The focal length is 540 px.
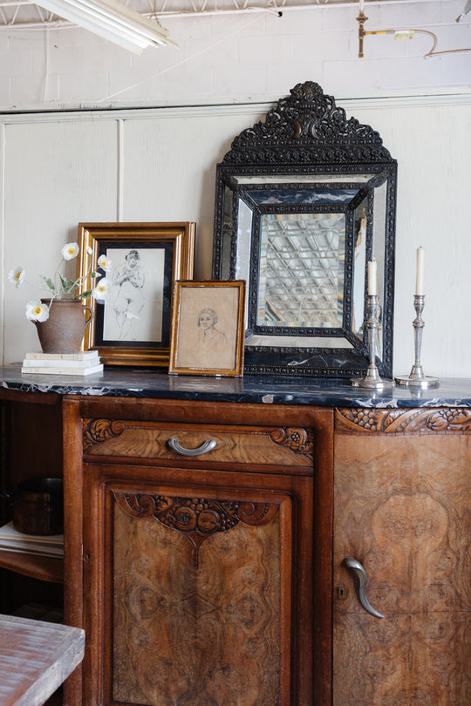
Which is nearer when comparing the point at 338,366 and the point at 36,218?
the point at 338,366

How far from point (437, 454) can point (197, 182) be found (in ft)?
4.78

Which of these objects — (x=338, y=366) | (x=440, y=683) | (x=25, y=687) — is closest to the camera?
(x=25, y=687)

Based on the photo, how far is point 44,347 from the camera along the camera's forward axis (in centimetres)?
206

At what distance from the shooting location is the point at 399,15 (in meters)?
2.24

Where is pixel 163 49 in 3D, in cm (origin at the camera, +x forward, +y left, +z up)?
(237, 31, 132)

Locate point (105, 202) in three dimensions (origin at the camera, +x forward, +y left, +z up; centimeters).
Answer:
(238, 57, 66)

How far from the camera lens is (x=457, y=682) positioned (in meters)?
1.56

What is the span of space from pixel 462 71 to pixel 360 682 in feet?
7.36

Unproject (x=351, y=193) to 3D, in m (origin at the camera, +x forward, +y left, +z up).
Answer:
(2.09, -0.44, 0.62)

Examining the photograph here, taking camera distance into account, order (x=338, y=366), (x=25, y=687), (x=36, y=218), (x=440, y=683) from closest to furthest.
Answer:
(x=25, y=687)
(x=440, y=683)
(x=338, y=366)
(x=36, y=218)

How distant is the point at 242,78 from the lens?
231 cm

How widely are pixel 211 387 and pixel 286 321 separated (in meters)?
0.54

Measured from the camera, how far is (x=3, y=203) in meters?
2.48

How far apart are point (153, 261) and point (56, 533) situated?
3.74ft

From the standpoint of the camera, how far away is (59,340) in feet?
6.68

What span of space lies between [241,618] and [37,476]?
4.11ft

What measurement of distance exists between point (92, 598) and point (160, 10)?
2.39m

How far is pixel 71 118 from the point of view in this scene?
2.40 meters

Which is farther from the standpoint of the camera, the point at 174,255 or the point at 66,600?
the point at 174,255

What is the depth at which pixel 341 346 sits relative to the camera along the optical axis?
6.79ft

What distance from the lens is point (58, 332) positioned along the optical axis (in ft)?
6.67

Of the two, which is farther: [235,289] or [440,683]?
[235,289]
